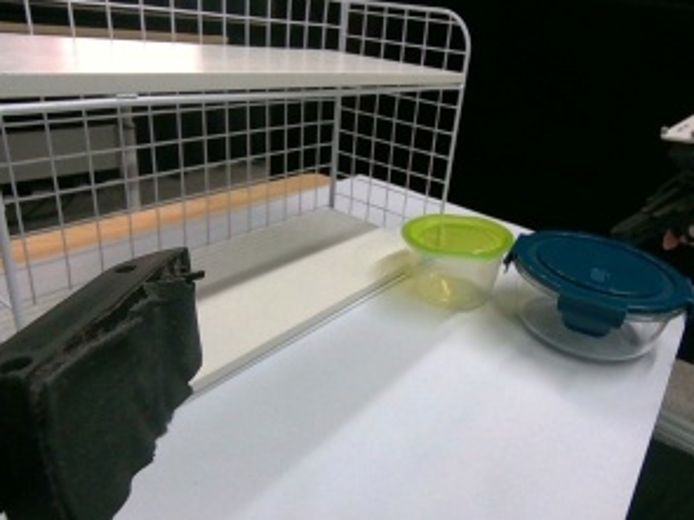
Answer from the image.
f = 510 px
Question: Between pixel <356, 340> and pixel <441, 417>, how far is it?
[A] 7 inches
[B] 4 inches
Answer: [B] 4 inches

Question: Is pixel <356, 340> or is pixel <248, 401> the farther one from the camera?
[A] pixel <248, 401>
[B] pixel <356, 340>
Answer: [B] pixel <356, 340>

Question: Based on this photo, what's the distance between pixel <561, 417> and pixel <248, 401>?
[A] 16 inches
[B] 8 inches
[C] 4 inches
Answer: [B] 8 inches

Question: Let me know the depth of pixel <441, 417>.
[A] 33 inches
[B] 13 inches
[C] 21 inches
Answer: [B] 13 inches

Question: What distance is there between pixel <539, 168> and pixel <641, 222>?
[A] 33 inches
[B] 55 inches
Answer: [A] 33 inches

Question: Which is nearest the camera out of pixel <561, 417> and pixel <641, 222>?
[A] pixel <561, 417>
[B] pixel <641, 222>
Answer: [A] pixel <561, 417>

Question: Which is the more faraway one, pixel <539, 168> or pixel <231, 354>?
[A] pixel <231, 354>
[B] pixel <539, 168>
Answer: [B] pixel <539, 168>

